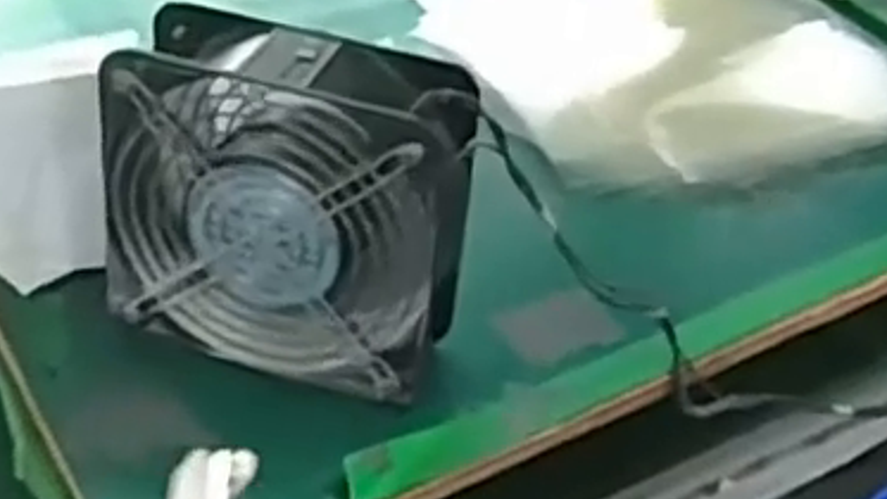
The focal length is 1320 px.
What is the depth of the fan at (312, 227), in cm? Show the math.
Edge pixels: (290, 26), (290, 381)
Physical size: about 15.4 cm
Size in the image = 381 - 26 = 355 px
Depth = focal length * physical size / size in the image = 1320 * 15.4 / 355 = 57.3 cm
